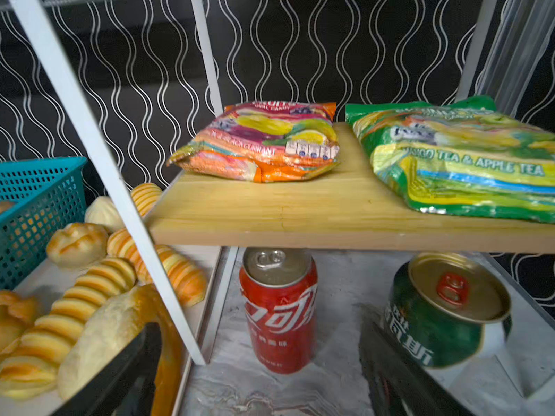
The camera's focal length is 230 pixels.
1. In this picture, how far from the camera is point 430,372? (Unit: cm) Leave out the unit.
16.9
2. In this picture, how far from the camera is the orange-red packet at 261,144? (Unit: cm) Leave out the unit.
17.5
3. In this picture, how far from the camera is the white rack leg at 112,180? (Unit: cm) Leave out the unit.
12.1
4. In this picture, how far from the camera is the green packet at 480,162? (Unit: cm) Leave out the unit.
13.7
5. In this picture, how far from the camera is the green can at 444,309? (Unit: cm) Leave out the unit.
15.1
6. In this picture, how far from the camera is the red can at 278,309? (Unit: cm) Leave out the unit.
16.9
